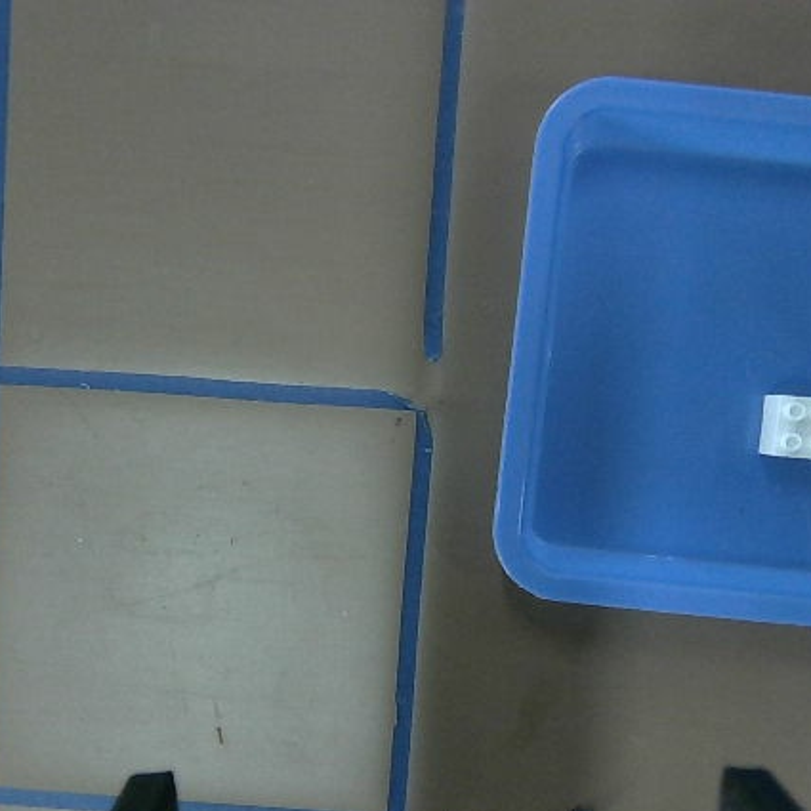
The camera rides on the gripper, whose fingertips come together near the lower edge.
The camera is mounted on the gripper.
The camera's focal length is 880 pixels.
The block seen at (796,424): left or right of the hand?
right

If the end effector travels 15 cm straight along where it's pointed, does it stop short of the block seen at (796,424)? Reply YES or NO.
YES

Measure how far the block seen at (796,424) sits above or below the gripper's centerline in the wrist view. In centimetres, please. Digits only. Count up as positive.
+4.5

